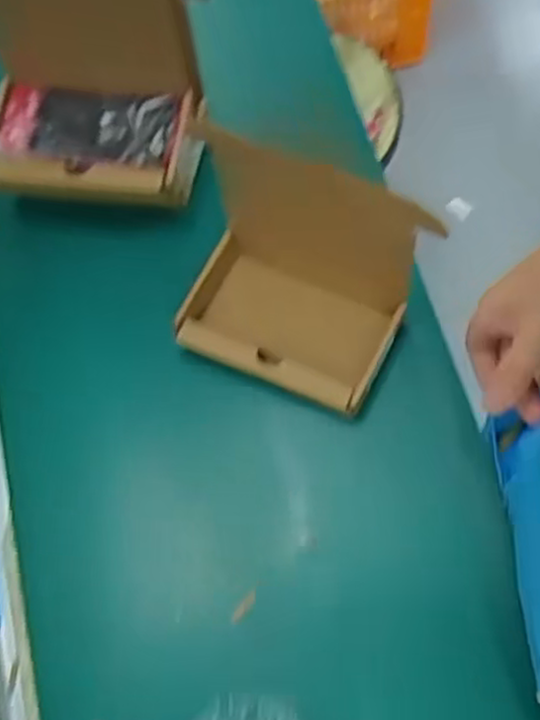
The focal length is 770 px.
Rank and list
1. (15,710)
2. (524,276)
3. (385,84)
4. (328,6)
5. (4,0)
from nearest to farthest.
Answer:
1. (524,276)
2. (15,710)
3. (4,0)
4. (385,84)
5. (328,6)

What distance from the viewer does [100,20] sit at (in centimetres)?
52.4

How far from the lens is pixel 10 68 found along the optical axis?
1.845ft

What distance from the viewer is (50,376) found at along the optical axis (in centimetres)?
61.4

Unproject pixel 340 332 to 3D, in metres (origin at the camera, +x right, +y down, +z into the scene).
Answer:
(0.046, -0.018, 0.495)

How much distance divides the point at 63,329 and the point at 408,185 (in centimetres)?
132.1

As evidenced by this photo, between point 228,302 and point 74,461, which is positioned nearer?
point 228,302

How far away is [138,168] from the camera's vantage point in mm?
518

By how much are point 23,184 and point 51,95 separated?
0.245ft

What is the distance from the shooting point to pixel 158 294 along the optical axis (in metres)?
0.596

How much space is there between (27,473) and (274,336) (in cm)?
23.7

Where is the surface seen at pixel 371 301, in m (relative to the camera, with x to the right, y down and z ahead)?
(0.068, -0.039, 0.505)

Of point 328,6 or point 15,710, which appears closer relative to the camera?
point 15,710

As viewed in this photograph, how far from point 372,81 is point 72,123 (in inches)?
25.14

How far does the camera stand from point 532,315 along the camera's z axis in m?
0.412

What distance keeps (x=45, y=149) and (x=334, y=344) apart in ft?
0.793

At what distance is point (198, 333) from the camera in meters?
0.504

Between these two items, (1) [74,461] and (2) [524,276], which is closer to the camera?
(2) [524,276]

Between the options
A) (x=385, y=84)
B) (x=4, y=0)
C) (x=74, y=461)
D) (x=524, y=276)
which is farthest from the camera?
(x=385, y=84)

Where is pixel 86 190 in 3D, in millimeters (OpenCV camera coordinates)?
(-123, -115, 533)

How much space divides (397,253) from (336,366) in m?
0.080

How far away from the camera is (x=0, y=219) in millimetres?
590

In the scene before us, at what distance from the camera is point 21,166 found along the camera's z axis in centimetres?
52.6
